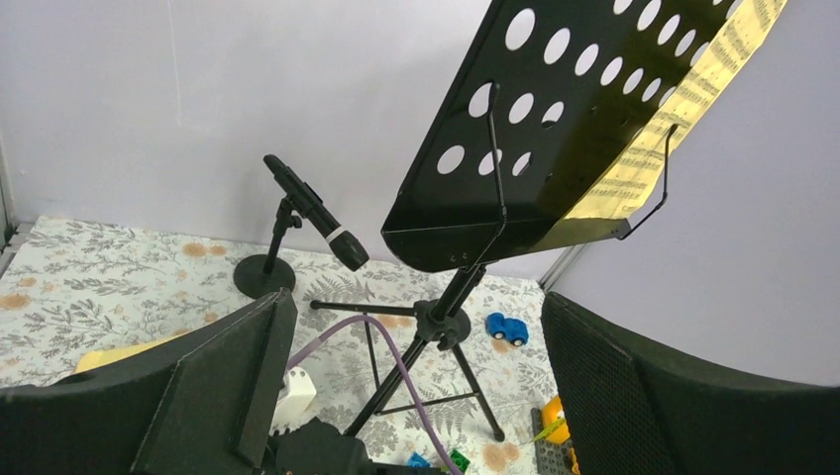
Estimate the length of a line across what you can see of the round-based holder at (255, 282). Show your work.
Physical size ≈ 10.9 cm
Edge pixels: (234, 281), (291, 268)
Apparent size = √((291 - 234)² + (281 - 268)²) = 58 px
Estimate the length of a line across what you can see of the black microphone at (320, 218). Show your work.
Physical size ≈ 23.6 cm
Edge pixels: (265, 156), (362, 266)
Apparent size = √((362 - 265)² + (266 - 156)²) = 147 px
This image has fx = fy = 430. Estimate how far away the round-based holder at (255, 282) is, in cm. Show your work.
Distance from the camera = focal length · physical size / apparent size = 430 · 10.9 / 58 = 80.8 cm
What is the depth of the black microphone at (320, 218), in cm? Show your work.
Distance from the camera = focal length · physical size / apparent size = 430 · 23.6 / 147 = 69.0 cm
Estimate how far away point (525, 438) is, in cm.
77.2
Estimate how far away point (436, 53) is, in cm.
70.5
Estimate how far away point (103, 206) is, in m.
0.729
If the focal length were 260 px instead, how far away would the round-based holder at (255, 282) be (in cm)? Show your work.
Distance from the camera = focal length · physical size / apparent size = 260 · 10.9 / 58 = 48.9 cm
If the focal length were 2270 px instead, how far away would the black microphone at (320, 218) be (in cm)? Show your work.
Distance from the camera = focal length · physical size / apparent size = 2270 · 23.6 / 147 = 364.4 cm
